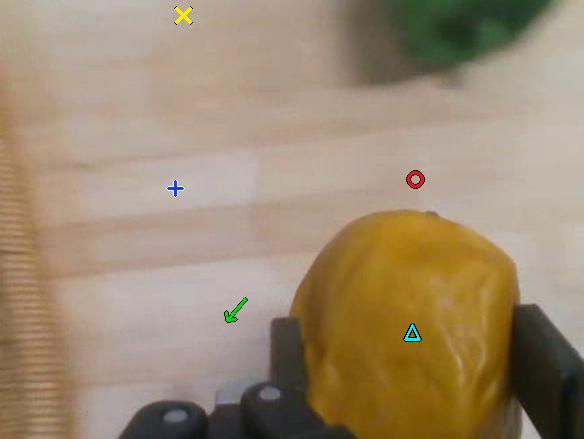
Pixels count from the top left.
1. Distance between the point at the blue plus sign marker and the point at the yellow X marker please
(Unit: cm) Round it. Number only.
8
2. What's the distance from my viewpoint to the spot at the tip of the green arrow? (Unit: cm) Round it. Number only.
34
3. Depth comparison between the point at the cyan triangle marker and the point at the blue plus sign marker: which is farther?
point at the blue plus sign marker
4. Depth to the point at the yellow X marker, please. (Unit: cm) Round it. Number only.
36
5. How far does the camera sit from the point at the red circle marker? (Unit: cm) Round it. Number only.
33
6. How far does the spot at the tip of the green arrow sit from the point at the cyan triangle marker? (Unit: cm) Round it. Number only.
18
